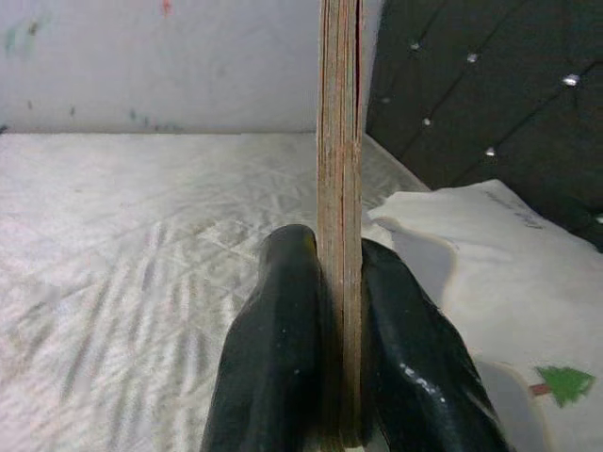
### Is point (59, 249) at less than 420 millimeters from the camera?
No.

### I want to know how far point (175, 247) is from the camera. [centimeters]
Its depth is about 75.7 centimeters.

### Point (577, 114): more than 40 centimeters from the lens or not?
Yes.

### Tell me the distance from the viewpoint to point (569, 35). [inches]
Maybe 26.0 inches.

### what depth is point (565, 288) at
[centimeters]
That's 47.0 centimeters.

